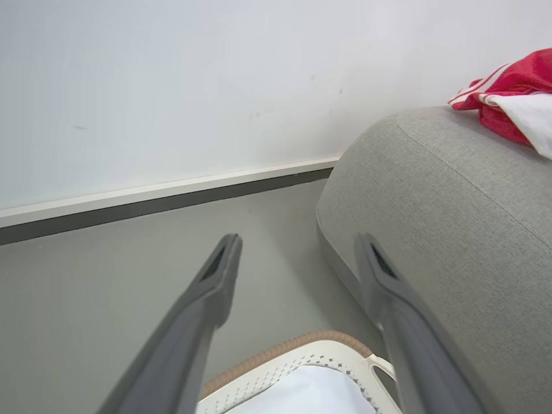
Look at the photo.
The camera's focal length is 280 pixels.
The spot at pixel <422, 126> has a depth from the camera of 38 cm.
The spot at pixel <416, 246> has a depth from the camera of 35 cm.
The spot at pixel <203, 50> has a depth from the camera of 43 cm.
The spot at pixel <295, 37> has a depth from the camera of 48 cm.
The spot at pixel <61, 389> has a depth from the camera of 35 cm.
The spot at pixel <290, 313> has a depth from the camera of 50 cm.
